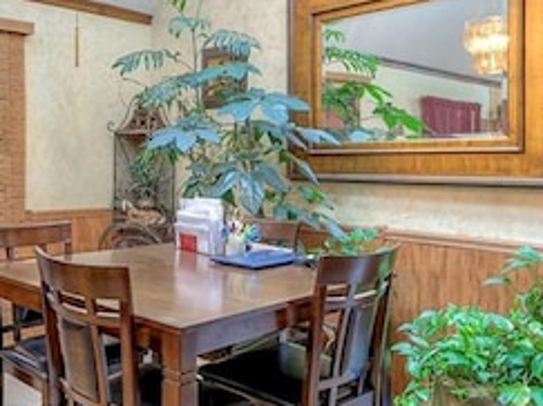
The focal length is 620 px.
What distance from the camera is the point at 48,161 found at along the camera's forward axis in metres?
4.12

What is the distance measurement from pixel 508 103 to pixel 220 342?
202 centimetres

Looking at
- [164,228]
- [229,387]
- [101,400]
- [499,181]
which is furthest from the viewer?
[164,228]

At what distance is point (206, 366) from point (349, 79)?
6.77ft

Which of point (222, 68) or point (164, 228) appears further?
point (164, 228)

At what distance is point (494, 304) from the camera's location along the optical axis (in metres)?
3.08

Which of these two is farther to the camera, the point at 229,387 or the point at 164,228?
the point at 164,228

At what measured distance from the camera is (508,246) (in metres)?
3.05

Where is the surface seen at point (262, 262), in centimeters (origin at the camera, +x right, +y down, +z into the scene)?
(-5, 21, 223)

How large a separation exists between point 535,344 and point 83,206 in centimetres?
300

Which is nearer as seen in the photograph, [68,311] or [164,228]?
[68,311]

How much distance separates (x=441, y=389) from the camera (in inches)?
108

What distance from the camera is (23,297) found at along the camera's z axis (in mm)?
1844

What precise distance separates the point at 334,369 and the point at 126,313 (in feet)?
2.19

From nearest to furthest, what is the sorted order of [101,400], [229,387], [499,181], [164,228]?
[101,400] → [229,387] → [499,181] → [164,228]

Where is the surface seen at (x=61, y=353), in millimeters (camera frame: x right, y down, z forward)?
(-592, 421, 1653)

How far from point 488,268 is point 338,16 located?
1544 millimetres

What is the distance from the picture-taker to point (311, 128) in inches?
142

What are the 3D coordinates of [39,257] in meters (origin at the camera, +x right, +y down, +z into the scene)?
(-0.62, 0.15, 1.56)

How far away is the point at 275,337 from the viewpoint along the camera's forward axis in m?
2.36

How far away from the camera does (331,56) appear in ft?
11.8

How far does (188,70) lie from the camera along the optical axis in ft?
14.3

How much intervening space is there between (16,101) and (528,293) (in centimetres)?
312
